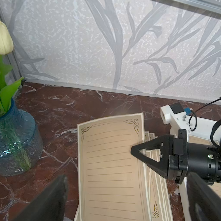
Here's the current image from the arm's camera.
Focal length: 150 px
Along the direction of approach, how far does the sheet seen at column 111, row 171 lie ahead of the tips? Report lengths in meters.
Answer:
~0.130 m.
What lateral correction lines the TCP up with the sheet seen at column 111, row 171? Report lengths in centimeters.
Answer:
Left 3.0 cm.
